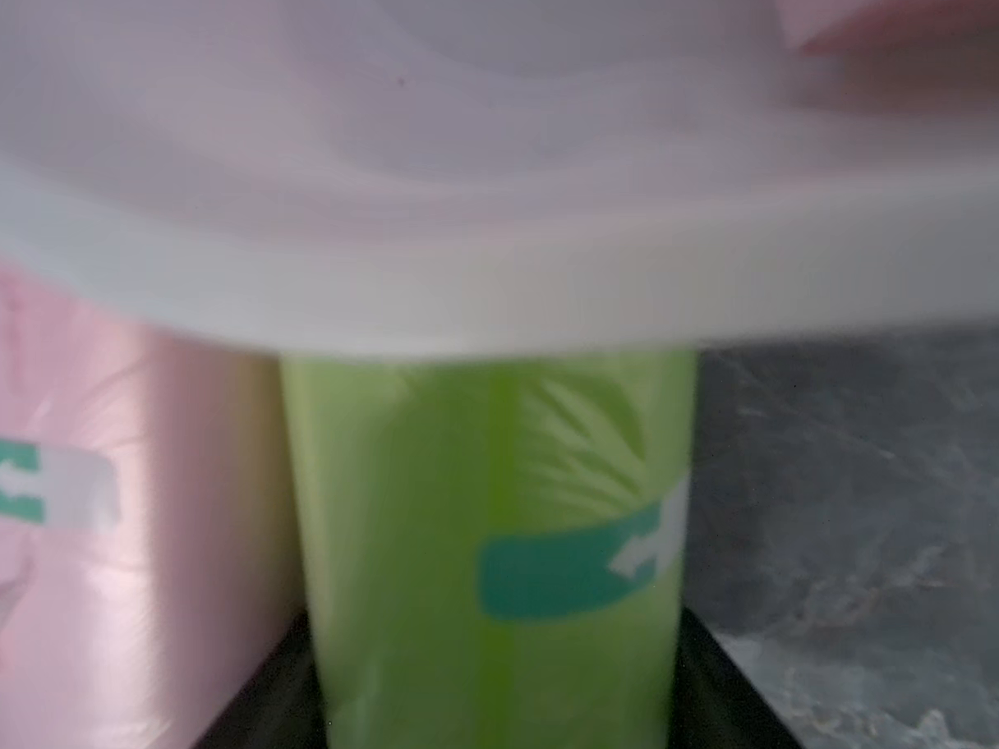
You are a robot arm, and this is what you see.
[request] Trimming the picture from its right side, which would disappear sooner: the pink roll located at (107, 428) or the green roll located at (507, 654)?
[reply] The green roll.
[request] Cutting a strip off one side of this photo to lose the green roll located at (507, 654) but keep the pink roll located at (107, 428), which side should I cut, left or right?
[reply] Right.
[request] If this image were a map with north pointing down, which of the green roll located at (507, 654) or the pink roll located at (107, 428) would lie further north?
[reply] The green roll.
